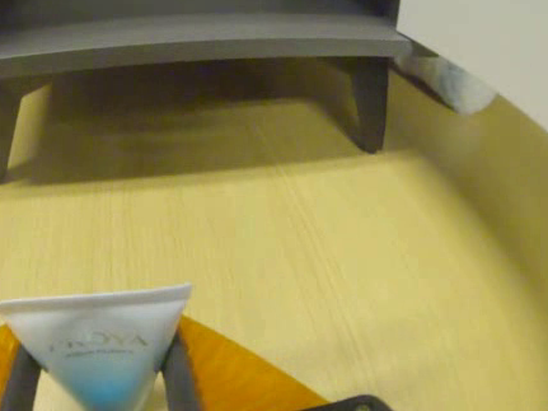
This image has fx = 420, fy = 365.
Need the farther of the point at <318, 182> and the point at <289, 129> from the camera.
the point at <289, 129>

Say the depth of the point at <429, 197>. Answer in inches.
14 inches

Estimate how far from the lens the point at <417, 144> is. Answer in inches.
16 inches

